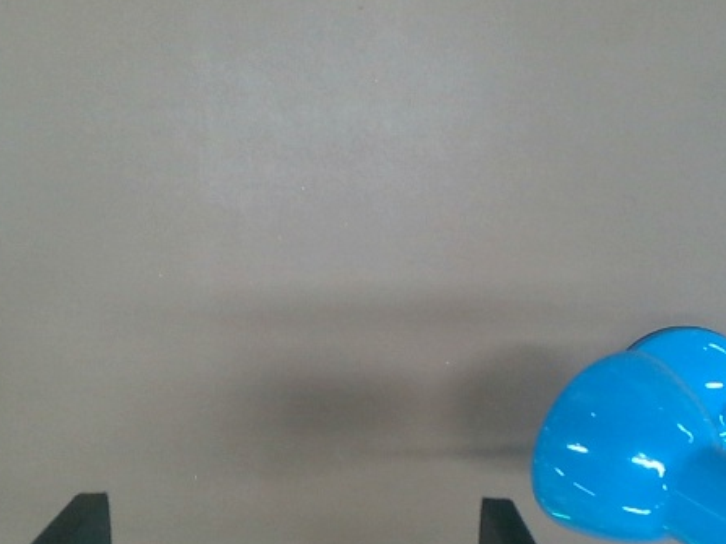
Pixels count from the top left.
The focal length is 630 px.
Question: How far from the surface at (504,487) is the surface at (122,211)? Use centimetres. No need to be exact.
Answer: roughly 43 centimetres

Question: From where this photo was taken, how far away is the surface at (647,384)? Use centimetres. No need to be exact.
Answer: roughly 36 centimetres

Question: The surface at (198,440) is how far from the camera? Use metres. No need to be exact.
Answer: roughly 0.57 metres

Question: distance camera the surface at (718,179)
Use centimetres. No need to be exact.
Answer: roughly 56 centimetres

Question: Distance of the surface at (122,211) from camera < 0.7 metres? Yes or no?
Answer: yes

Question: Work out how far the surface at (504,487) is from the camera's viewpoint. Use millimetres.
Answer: roughly 587 millimetres

